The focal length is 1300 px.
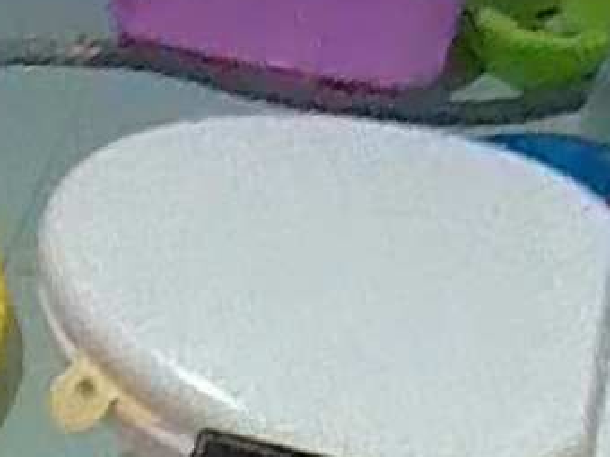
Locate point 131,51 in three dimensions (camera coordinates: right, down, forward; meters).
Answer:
(-0.240, -0.247, 1.801)

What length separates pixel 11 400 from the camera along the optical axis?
132.5 cm

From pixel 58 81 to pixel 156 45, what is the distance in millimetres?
160

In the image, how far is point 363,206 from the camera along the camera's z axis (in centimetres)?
129.8

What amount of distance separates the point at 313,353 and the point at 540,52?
742 mm

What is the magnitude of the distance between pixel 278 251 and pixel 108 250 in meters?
0.177

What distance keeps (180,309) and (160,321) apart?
0.025m

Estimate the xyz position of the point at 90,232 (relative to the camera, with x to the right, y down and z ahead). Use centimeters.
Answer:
(-21.3, 0.3, 128.7)

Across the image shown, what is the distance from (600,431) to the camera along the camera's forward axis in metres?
1.023

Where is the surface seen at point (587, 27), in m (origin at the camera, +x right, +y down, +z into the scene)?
(0.377, -0.274, 1.893)

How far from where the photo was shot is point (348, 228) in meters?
1.311

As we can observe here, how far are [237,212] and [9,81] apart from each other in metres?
0.635

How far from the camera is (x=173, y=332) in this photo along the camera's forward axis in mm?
1366

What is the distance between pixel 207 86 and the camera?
186.4cm

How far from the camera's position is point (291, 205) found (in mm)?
1334

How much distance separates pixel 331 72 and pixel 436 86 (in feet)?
0.497

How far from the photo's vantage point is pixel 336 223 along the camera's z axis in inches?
52.39

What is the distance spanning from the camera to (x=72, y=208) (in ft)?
4.107
